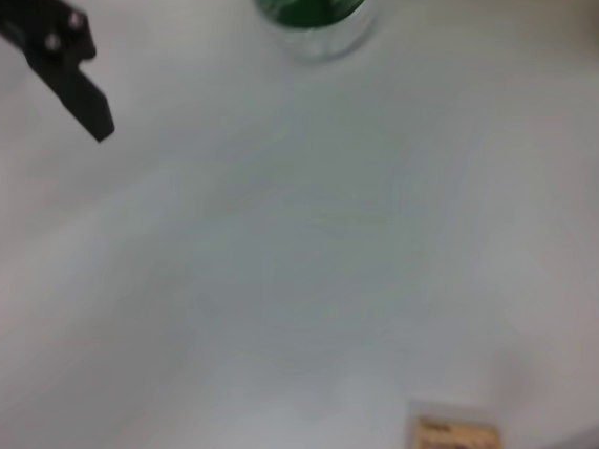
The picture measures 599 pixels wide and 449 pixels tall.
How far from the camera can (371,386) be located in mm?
254

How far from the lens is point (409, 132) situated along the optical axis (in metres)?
0.286

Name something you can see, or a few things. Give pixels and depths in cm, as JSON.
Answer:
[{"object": "eraser", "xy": [456, 448], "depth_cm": 23.5}]

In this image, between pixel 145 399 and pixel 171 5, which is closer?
pixel 145 399

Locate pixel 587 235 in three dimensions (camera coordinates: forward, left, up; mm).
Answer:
(260, -117, -5)

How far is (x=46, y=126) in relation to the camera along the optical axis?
1.044ft

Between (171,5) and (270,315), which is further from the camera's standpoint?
(171,5)

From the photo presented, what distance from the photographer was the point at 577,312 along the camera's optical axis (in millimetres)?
251

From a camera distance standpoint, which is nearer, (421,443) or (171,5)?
(421,443)

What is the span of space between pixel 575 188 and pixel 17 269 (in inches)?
9.85

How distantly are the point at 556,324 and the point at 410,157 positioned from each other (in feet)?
0.301

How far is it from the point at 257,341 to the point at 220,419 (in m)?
0.035

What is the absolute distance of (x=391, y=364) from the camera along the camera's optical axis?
25.6 centimetres

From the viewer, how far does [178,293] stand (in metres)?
0.280

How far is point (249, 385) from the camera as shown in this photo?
0.263m

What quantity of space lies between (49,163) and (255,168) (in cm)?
10.3

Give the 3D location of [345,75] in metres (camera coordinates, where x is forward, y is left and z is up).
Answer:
(0.300, -0.022, 0.070)

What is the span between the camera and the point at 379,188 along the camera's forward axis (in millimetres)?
280
